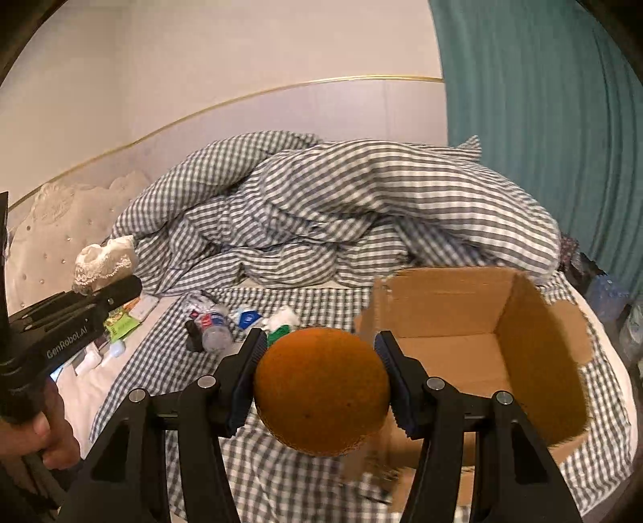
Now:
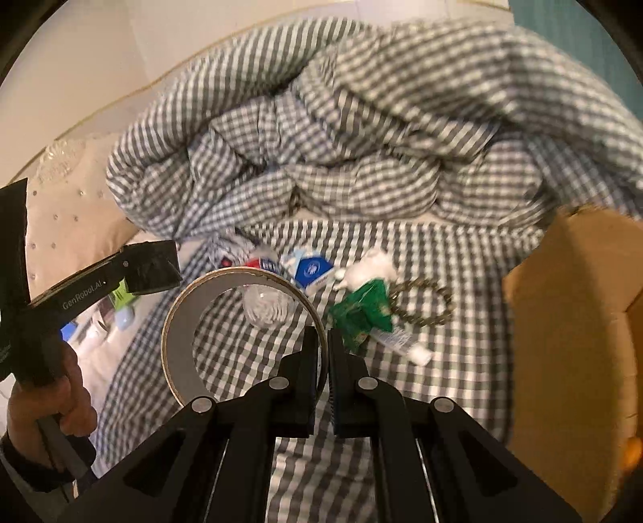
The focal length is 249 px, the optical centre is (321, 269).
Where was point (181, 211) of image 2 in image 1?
[162, 274]
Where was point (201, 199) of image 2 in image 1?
[177, 267]
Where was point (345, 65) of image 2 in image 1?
[270, 184]
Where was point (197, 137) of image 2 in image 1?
[175, 222]
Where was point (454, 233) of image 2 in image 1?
[344, 293]
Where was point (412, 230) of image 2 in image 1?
[316, 292]
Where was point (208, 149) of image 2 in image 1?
[183, 232]
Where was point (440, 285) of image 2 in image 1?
[327, 327]
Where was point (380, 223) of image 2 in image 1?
[295, 289]
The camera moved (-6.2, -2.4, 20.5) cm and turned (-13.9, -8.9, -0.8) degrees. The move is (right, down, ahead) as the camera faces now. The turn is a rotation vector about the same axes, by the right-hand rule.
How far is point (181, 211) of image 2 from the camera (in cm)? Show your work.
Same point in image 1: (162, 274)
Lens distortion: too large to triangulate
Estimated depth ≈ 45.2 cm
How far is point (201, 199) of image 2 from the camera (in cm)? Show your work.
Same point in image 1: (177, 267)
Lens distortion: too large to triangulate
Estimated depth ≈ 44.8 cm
